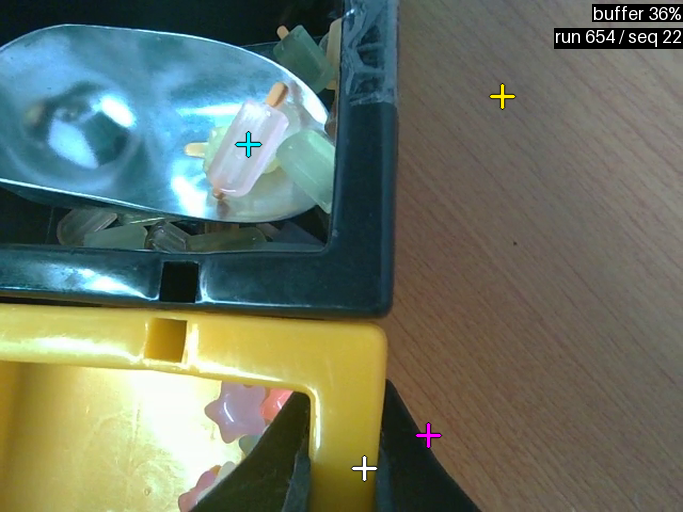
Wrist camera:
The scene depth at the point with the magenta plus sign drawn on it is 13 cm.
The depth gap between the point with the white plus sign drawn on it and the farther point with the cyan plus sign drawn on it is 5 cm.
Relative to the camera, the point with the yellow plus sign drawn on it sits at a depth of 14 cm.
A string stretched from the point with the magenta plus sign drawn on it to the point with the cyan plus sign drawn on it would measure 10 cm.
